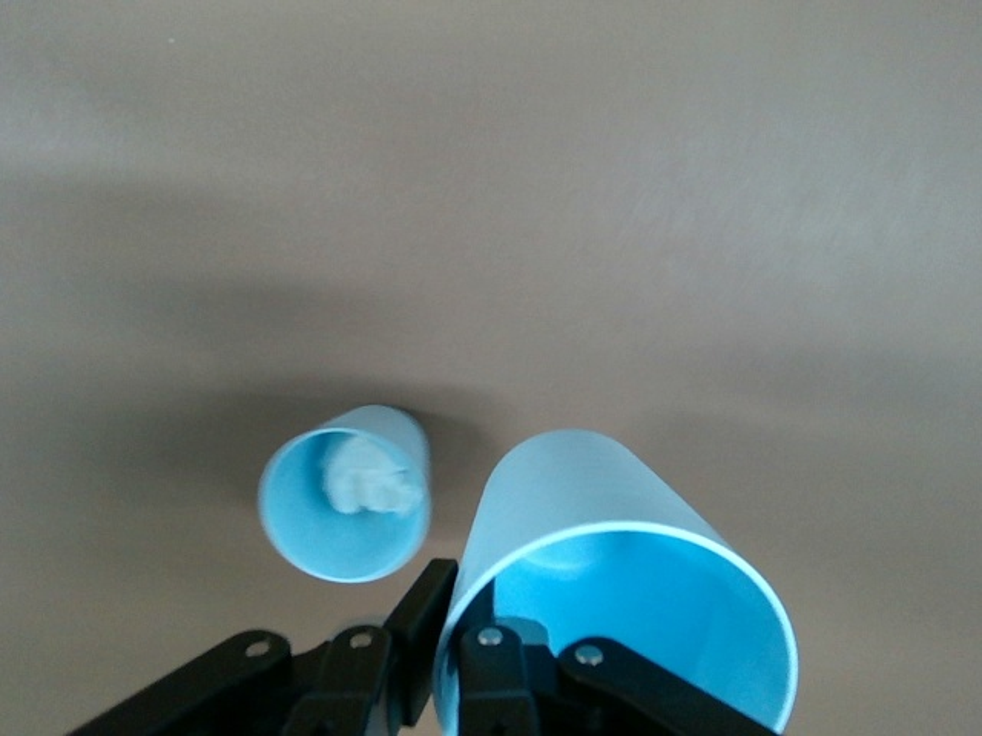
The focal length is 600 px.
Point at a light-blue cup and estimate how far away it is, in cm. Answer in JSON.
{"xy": [591, 551], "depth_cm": 21.5}
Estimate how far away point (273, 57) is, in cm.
30.4
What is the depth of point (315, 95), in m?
0.308
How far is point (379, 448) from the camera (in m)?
0.303
